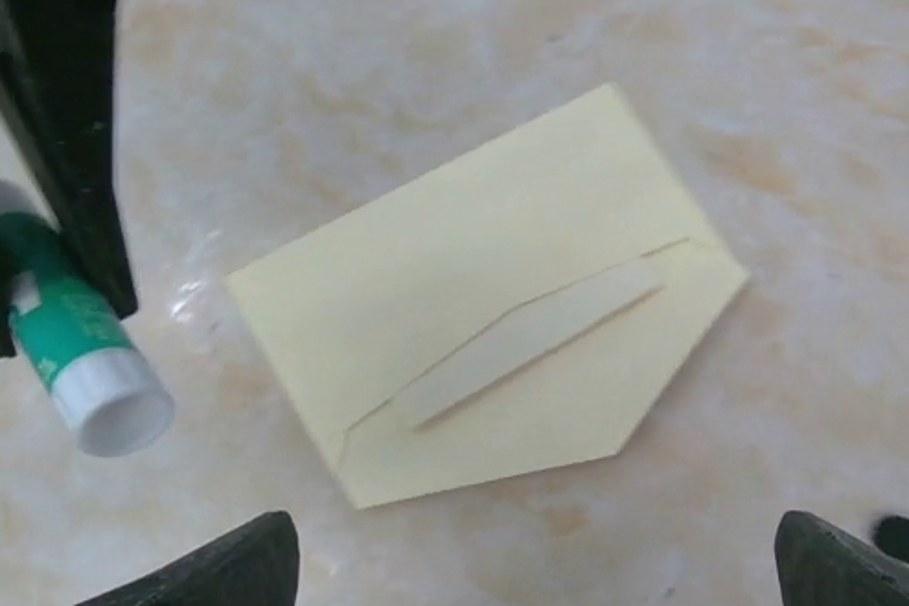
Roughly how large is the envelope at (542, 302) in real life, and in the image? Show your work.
Actual size ≈ 22.0 cm
Opposite edges: (305, 424), (706, 218)
Size in pixels = √((706 - 305)² + (424 - 218)²) = 451 px
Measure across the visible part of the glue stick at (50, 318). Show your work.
Actual size ≈ 1.9 cm
Opposite edges: (14, 340), (96, 291)
Size in pixels = √((96 - 14)² + (340 - 291)²) = 96 px
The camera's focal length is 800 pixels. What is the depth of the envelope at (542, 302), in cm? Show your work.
Distance = focal length × actual size / size in pixels = 800 × 22.0 / 451 = 39.0 cm
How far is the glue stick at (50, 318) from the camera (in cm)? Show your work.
Distance = focal length × actual size / size in pixels = 800 × 1.9 / 96 = 15.8 cm
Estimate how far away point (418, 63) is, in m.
0.41
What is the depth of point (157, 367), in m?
0.36
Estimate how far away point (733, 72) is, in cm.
42.6
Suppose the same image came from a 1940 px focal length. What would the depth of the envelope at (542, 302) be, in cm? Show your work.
Distance = focal length × actual size / size in pixels = 1940 × 22.0 / 451 = 94.6 cm
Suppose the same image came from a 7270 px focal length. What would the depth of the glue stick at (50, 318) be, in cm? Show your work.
Distance = focal length × actual size / size in pixels = 7270 × 1.9 / 96 = 143.9 cm
